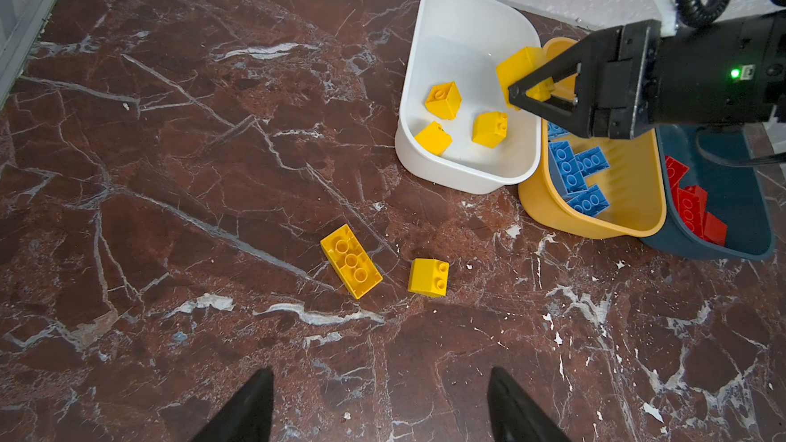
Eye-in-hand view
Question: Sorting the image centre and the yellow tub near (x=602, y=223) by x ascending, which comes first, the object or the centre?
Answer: The centre

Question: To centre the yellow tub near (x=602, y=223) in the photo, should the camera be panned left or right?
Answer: Right

